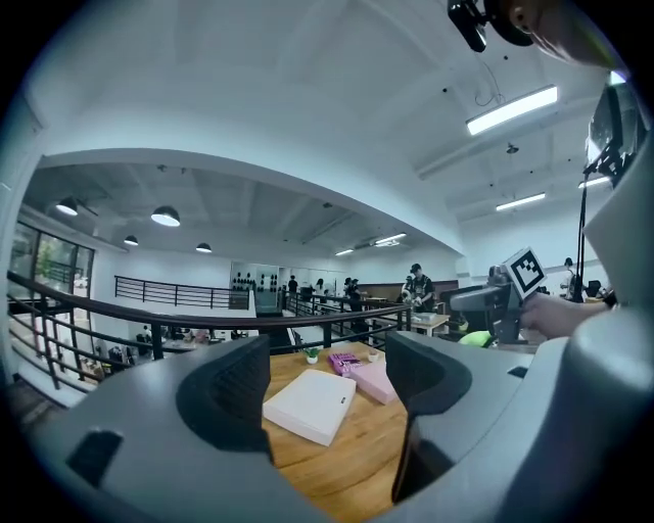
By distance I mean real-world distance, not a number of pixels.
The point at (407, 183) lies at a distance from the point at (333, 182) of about 1.64 metres.
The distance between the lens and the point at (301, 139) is 1.30 metres.
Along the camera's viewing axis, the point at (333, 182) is 1.41 metres out.
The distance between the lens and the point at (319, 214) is 4.74 metres.
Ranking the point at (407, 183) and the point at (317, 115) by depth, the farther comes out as the point at (407, 183).
